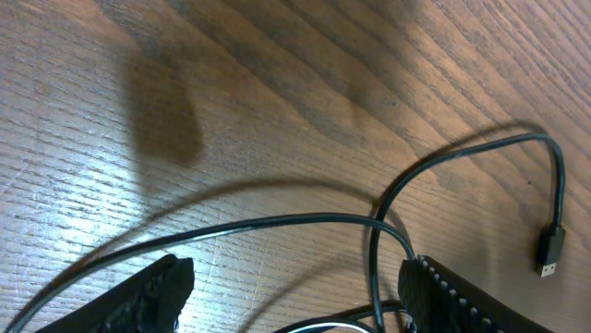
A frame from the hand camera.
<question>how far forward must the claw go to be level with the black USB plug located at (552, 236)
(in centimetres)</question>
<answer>Looks like 10.2 centimetres.</answer>
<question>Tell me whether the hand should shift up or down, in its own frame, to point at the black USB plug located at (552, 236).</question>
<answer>It's down.</answer>
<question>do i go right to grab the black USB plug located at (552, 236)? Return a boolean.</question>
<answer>True</answer>
